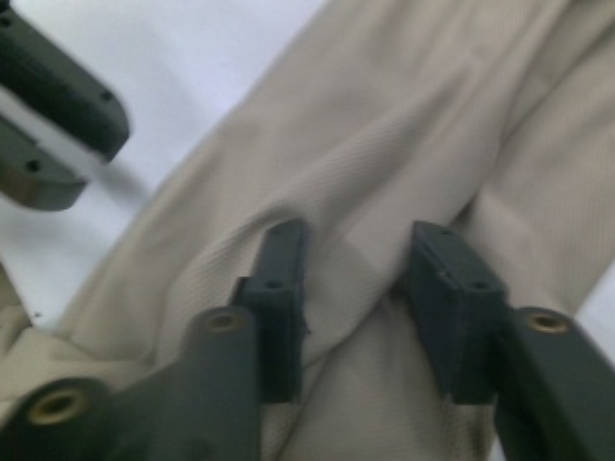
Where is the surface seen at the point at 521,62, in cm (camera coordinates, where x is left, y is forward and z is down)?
(-8.2, 15.7, -6.5)

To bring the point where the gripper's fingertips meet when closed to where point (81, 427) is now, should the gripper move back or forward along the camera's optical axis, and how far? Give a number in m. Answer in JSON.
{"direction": "back", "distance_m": 0.058}

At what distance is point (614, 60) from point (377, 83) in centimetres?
9.8

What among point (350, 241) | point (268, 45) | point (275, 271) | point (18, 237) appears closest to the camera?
point (275, 271)

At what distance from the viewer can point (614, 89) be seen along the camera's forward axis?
0.160m

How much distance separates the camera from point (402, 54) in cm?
17.1

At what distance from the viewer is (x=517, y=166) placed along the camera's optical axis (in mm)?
143

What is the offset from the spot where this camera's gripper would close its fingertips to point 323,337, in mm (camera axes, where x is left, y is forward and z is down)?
(8, -14, 19)

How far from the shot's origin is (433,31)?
172 mm

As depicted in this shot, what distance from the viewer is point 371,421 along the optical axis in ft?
0.304

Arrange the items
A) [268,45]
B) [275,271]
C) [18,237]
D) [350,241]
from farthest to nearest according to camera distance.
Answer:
[268,45] > [18,237] > [350,241] > [275,271]

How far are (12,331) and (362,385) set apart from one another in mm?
103

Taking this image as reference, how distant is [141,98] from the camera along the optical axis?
0.568 feet

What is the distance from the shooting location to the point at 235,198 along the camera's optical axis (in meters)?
0.137

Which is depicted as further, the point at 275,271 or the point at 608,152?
the point at 608,152

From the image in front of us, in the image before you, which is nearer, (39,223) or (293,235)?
(293,235)

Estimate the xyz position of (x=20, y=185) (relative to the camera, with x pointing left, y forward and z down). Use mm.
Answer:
(72, 106, -11)

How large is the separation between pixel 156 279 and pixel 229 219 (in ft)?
0.093

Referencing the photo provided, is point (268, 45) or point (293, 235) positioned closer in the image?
point (293, 235)

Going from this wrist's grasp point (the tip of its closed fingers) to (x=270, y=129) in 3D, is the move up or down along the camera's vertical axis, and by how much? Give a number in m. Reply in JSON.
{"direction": "up", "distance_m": 0.043}

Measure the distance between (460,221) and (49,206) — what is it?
4.65 inches

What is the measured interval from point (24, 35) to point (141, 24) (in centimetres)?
7.4

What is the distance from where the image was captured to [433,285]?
85 mm

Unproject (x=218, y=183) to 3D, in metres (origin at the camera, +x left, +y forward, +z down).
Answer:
(0.030, 0.143, -0.016)

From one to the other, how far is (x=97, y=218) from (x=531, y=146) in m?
0.156

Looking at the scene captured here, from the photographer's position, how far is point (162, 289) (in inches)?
4.94

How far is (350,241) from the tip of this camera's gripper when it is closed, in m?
0.005
